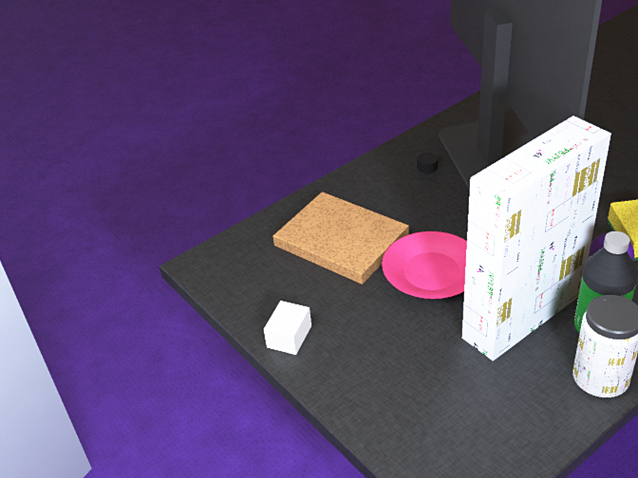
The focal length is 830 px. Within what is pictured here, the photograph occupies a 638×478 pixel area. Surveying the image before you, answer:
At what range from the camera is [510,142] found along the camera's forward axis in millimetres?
1539

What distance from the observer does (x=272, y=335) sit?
1.189m

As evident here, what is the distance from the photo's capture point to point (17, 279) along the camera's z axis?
2.321 meters

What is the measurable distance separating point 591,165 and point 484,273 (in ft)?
0.636

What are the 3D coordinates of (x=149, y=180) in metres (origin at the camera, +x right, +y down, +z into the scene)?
(-0.537, -0.185, 2.630)

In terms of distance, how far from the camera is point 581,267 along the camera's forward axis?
1201 millimetres

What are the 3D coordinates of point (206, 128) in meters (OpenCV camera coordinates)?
(-0.384, -0.378, 2.836)

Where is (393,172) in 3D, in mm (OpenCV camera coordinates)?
(135, -122, 1515)

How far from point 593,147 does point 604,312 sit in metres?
0.207

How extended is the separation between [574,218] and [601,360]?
190 mm

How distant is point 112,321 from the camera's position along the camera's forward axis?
2165 millimetres

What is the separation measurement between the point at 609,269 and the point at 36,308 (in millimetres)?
1617

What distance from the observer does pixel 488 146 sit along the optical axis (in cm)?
147.3

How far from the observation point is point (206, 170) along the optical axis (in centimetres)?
265.0

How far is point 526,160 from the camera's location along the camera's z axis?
1.029m

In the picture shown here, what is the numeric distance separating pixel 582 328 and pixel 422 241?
0.345m

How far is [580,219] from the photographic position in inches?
44.23
